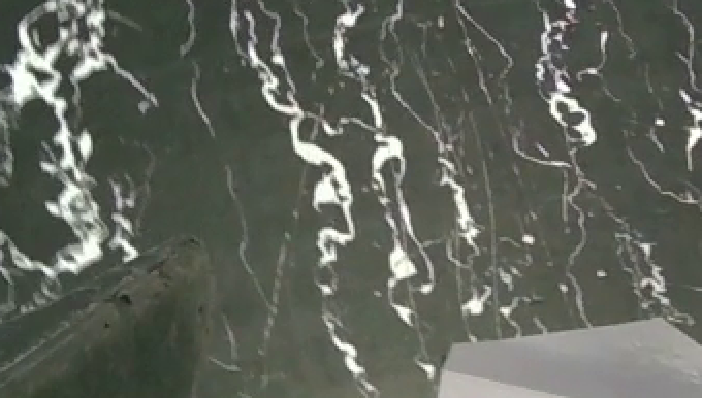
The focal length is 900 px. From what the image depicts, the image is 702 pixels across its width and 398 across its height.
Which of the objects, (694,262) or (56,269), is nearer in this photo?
(56,269)

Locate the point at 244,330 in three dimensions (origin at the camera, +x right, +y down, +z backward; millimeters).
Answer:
(-54, 70, -494)

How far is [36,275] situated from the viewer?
1.628ft

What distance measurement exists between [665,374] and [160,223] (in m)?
0.30

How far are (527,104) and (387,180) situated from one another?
11.3 centimetres

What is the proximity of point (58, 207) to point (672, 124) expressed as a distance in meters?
0.39

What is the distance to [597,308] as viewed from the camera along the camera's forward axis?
519mm

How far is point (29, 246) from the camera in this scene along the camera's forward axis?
50.3 cm

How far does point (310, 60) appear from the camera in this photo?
22.68 inches

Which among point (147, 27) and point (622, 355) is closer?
point (622, 355)

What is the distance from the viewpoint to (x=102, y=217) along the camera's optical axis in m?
0.51

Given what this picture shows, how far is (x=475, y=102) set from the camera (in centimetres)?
57.6

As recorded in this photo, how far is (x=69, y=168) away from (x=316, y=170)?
13.7cm

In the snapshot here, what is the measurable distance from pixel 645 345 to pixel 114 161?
12.75 inches

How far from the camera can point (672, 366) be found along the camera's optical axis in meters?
0.51

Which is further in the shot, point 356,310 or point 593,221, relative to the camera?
point 593,221

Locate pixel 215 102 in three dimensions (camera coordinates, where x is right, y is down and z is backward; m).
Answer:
(-0.079, -0.059, -0.555)

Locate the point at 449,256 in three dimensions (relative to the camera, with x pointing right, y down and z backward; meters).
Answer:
(0.059, 0.034, -0.524)

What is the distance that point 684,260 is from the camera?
539 millimetres

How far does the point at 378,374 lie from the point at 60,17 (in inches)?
11.50

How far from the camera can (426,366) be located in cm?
49.4
